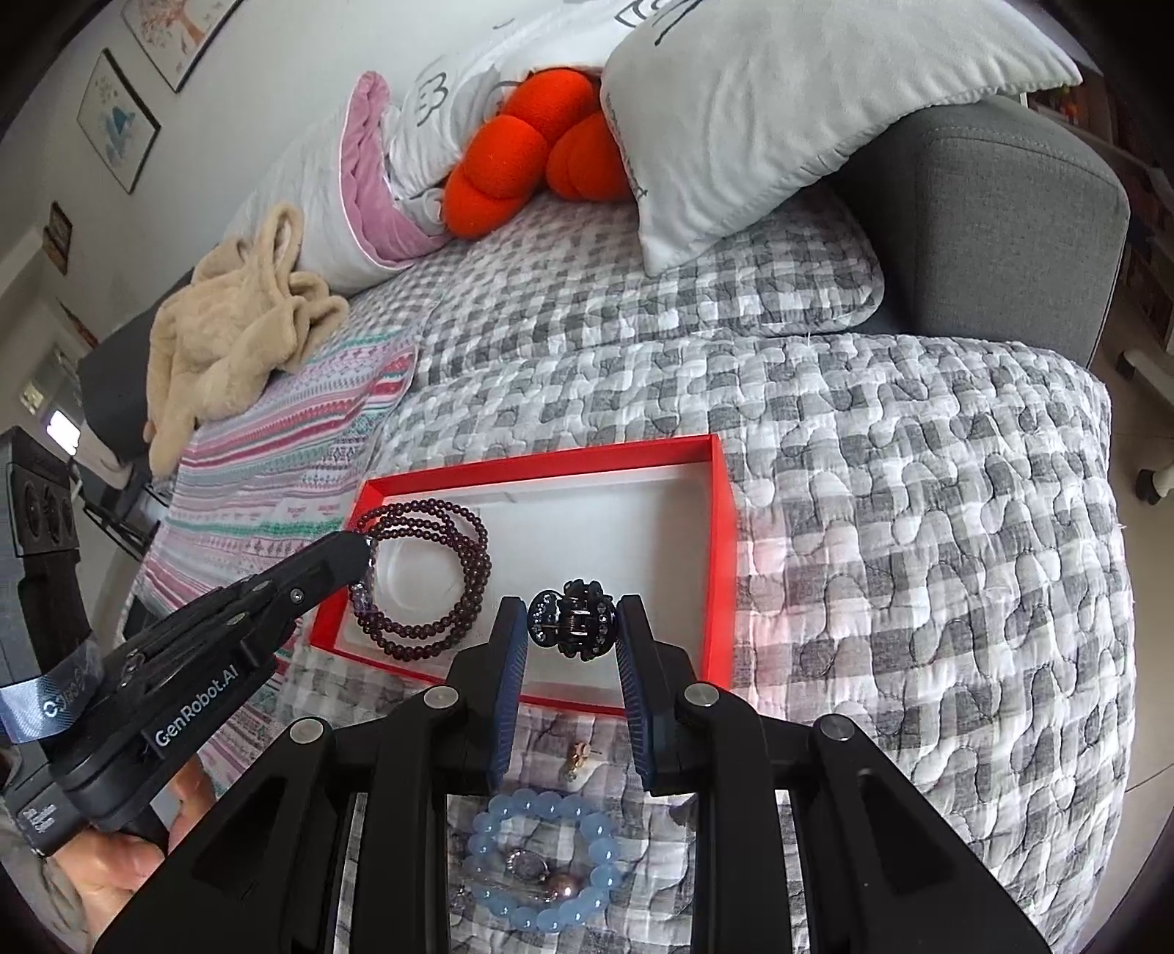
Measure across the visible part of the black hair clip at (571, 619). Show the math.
Physical size ≈ 2.2 cm
Edges: (571, 581), (571, 657)
Size in the image = 657 − 581 = 76 px
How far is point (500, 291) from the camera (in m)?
0.444
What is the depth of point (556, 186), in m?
0.507
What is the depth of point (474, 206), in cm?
54.5
